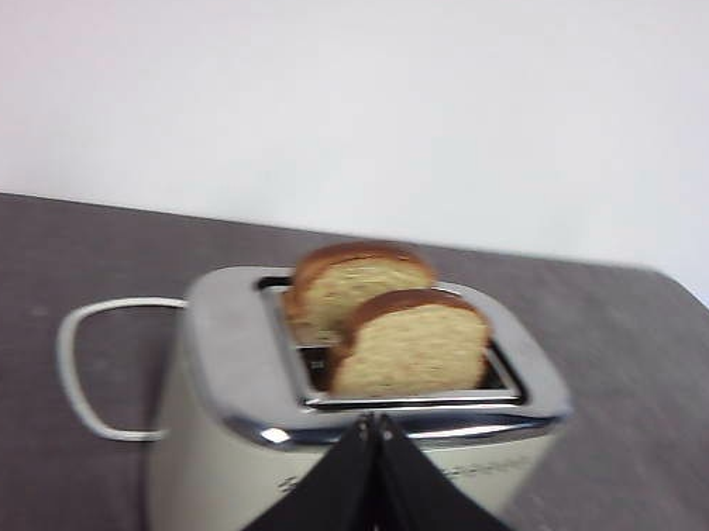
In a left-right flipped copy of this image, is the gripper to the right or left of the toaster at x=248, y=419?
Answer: left
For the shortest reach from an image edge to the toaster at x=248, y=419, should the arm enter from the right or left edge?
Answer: left
